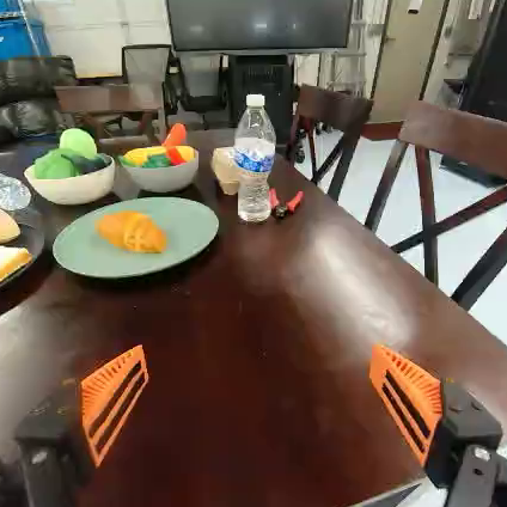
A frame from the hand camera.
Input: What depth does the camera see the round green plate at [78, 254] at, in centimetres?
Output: approximately 43.4 centimetres
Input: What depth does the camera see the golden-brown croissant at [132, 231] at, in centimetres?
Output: approximately 42.7 centimetres
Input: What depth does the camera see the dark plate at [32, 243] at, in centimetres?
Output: approximately 46.1 centimetres
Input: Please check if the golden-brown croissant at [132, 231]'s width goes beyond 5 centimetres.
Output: yes
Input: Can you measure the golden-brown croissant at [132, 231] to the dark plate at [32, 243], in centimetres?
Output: approximately 18.3 centimetres
